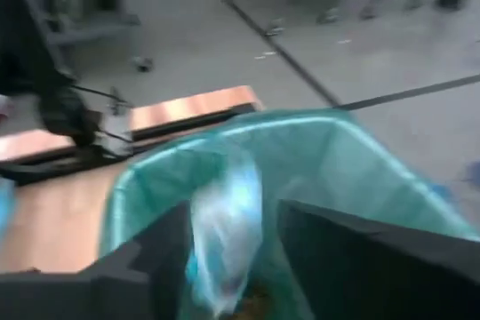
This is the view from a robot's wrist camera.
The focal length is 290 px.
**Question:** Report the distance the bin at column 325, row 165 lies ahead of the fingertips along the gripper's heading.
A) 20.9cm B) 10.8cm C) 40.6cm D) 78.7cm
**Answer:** B)

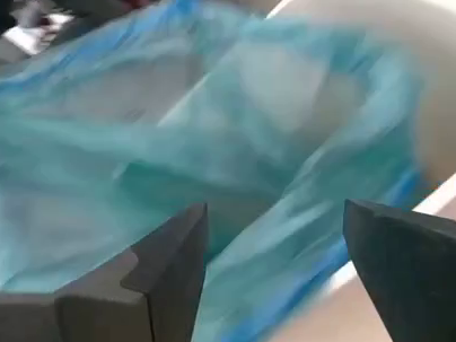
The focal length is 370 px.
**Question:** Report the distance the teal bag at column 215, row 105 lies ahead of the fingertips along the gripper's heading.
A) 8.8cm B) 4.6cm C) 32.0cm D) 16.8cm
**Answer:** D)

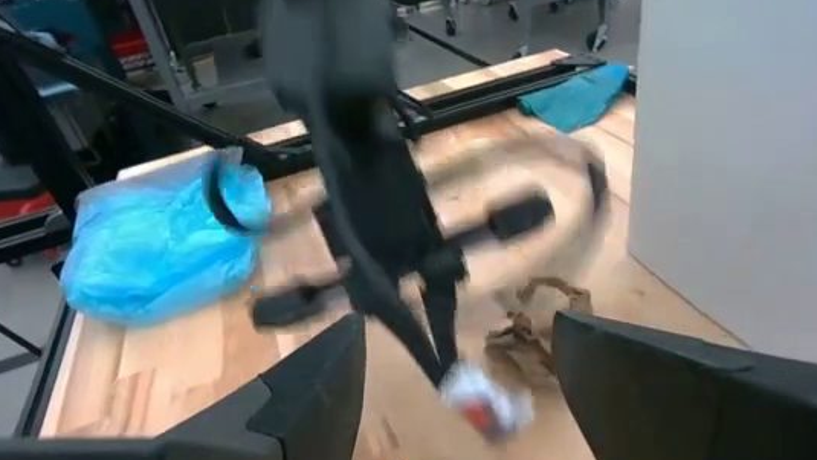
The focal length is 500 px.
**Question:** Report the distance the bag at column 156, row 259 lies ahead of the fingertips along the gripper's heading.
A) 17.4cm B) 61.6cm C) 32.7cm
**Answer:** C)

